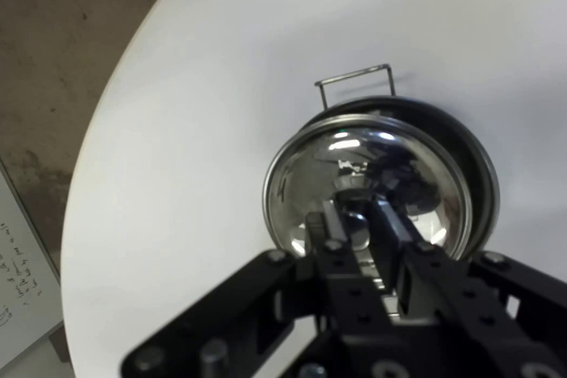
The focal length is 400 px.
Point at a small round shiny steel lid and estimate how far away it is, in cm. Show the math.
Position in the image: (361, 150)
Opposite edges: (264, 183), (467, 187)
Span in pixels = √((467 − 264)² + (187 − 183)²) = 203 px
Actual span ≈ 9.3 cm
Distance from the camera = focal length × actual span ÷ span in pixels = 400 × 9.3 ÷ 203 = 18.3 cm
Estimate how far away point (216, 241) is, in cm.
28.2
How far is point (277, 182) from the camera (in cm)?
19.7
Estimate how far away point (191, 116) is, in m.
0.251
